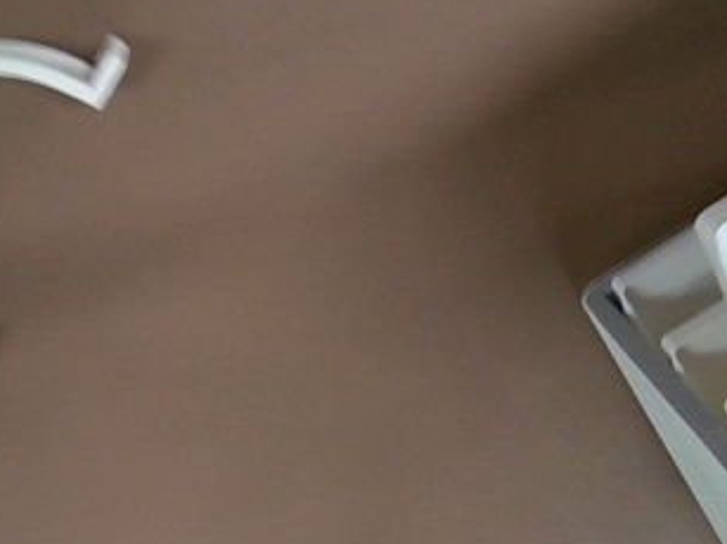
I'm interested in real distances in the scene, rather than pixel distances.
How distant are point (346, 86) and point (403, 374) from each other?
0.579 ft

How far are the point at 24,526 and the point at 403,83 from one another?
340 millimetres

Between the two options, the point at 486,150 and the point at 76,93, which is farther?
the point at 486,150

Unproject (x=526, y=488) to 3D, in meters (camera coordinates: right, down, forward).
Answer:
(0.108, 0.144, 0.606)

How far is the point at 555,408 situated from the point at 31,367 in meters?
0.32

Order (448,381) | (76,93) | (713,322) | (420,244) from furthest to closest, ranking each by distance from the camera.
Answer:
(448,381)
(420,244)
(713,322)
(76,93)

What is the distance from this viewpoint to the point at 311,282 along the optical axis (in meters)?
0.50

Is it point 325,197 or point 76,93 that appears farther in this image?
point 325,197

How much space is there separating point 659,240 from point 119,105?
30.7 cm

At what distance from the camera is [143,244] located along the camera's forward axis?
1.540ft

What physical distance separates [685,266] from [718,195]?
0.04 metres

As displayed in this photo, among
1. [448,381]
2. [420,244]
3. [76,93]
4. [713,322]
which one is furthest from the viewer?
[448,381]

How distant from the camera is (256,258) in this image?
0.49 metres

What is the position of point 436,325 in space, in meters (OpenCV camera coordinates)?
(0.041, 0.032, 0.532)

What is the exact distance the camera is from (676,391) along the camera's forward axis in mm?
448

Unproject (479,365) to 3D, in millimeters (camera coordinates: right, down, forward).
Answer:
(68, 57, 551)

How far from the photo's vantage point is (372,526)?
593 mm

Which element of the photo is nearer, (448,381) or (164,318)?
(164,318)

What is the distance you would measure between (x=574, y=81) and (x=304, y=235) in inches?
6.18

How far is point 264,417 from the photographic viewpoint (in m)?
0.53

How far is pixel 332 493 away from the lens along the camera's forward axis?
0.57 metres

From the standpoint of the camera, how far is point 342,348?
1.721 feet

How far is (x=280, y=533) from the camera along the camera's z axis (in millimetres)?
578
